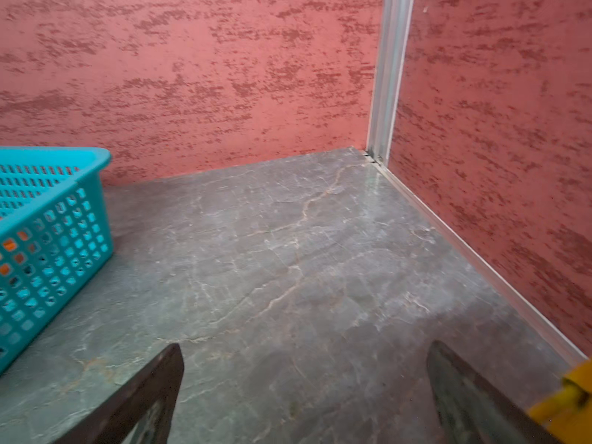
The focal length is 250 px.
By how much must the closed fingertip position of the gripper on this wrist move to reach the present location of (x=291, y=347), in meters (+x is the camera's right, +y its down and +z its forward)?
(-0.006, 0.047, 0.112)

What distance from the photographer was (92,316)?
0.241 m

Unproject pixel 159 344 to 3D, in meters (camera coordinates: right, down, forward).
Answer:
(-0.116, 0.098, 0.216)

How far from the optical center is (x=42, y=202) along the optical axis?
0.197 m

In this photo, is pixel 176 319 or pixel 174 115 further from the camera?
pixel 174 115

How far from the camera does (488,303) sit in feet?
0.735

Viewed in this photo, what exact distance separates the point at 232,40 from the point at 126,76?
16.0cm

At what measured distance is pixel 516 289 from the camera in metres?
0.271

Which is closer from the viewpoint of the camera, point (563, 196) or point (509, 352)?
point (509, 352)

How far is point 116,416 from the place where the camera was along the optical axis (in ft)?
0.218

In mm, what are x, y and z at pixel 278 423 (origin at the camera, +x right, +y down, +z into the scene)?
(-12, 127, 170)

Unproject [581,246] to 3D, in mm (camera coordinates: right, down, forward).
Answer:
(250, 20, 212)

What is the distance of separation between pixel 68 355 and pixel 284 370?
18.4 centimetres

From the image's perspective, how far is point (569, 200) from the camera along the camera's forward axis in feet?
0.707

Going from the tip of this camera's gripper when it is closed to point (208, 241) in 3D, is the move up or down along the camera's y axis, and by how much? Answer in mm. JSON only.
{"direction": "up", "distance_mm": 27}

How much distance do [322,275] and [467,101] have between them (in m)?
0.267

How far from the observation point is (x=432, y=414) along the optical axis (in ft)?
0.546

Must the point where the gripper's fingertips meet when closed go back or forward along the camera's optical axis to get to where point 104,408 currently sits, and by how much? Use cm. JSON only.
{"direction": "back", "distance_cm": 2.9}

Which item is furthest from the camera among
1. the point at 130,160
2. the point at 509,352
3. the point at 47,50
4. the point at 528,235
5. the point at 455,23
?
the point at 130,160

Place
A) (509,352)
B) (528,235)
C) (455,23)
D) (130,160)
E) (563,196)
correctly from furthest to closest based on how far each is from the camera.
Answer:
1. (130,160)
2. (455,23)
3. (528,235)
4. (563,196)
5. (509,352)

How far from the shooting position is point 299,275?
262mm

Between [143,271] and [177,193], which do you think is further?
[177,193]

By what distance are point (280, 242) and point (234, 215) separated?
0.287 feet

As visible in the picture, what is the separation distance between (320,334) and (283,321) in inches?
1.37

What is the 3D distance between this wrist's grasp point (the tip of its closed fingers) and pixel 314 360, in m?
0.116

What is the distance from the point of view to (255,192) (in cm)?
38.9

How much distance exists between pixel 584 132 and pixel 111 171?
0.601 m
